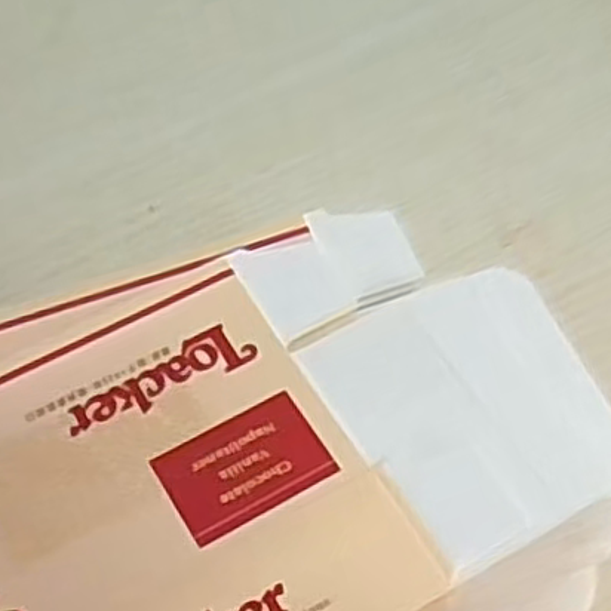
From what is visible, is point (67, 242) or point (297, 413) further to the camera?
point (67, 242)

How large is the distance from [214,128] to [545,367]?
176mm

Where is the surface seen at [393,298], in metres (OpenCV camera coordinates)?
(0.023, -0.001, 0.237)

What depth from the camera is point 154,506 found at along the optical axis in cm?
20.2

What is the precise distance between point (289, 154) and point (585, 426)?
0.169 m

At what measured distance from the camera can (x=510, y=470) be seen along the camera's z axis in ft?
0.677

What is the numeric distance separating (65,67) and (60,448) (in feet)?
0.674

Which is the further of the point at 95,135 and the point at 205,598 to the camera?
the point at 95,135

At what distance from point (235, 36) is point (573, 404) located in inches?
8.63

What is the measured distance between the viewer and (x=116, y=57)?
373 millimetres

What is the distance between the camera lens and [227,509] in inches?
7.92

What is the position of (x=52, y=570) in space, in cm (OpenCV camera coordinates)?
(-5.4, 5.7, 19.3)

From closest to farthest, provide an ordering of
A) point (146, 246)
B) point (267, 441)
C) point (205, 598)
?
point (205, 598) < point (267, 441) < point (146, 246)

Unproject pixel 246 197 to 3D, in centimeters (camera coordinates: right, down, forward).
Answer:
(-2.0, -3.7, 33.4)

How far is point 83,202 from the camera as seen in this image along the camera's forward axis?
339 millimetres

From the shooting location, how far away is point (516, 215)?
33.1 cm

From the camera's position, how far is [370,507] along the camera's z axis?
0.201m

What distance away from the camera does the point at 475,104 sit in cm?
35.7

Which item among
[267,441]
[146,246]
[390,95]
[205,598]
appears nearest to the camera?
[205,598]

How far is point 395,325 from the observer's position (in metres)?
0.230

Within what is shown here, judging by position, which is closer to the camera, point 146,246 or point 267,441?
point 267,441

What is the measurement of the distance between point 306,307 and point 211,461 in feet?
0.159

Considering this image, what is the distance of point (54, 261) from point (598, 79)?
213 millimetres
